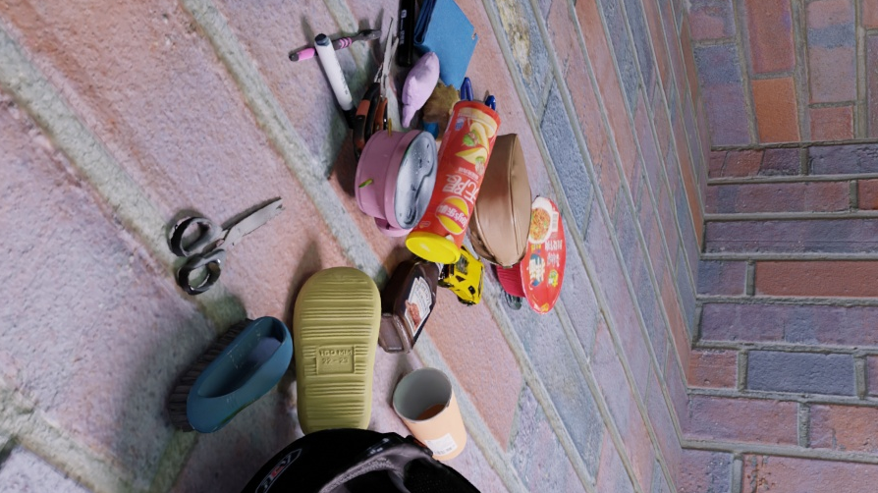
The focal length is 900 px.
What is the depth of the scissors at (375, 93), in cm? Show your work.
Opposite edges: (393, 18), (357, 157)
Actual span across the line of sight ≈ 17.7 cm
Span in pixels = √((393 − 357)² + (157 − 18)²) = 144 px
Depth = focal length × actual span ÷ span in pixels = 900 × 17.7 ÷ 144 = 110.6 cm
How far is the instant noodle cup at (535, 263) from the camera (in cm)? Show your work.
Opposite edges: (559, 211), (506, 295)
Actual span across the line of sight ≈ 16.4 cm
Span in pixels = √((559 − 506)² + (295 − 211)²) = 99 px
Depth = focal length × actual span ÷ span in pixels = 900 × 16.4 ÷ 99 = 149.1 cm
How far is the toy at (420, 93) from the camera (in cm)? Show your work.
Opposite edges: (437, 56), (402, 124)
Actual span across the line of sight ≈ 10.2 cm
Span in pixels = √((437 − 402)² + (124 − 56)²) = 76 px
Depth = focal length × actual span ÷ span in pixels = 900 × 10.2 ÷ 76 = 120.8 cm
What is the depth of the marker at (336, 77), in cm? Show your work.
Opposite edges: (318, 34), (350, 121)
Actual span across the line of sight ≈ 10.5 cm
Span in pixels = √((350 − 318)² + (121 − 34)²) = 93 px
Depth = focal length × actual span ÷ span in pixels = 900 × 10.5 ÷ 93 = 101.6 cm
